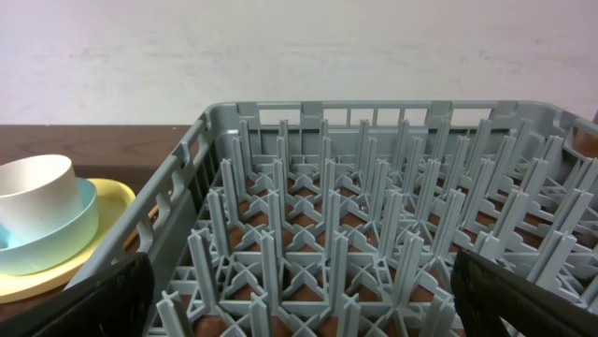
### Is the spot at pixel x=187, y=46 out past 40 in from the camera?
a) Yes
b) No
b

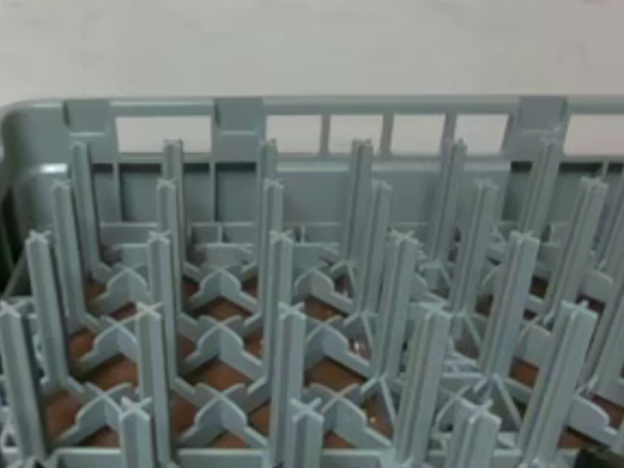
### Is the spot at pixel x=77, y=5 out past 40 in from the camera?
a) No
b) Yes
a

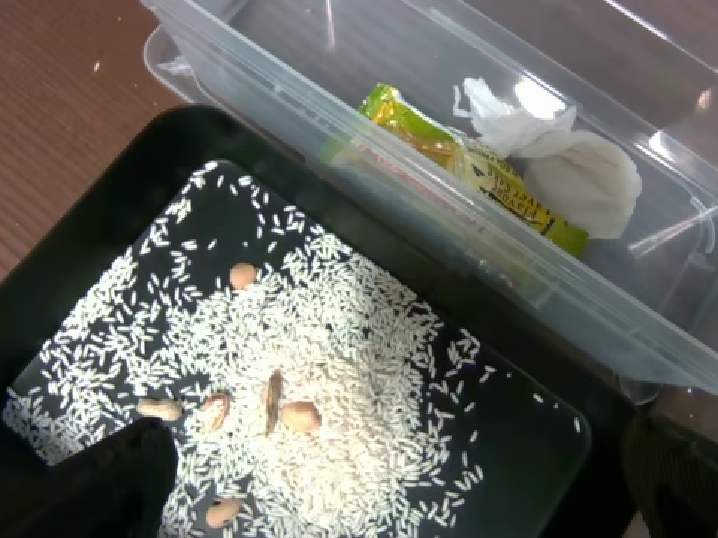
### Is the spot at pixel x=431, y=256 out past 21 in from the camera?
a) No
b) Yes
a

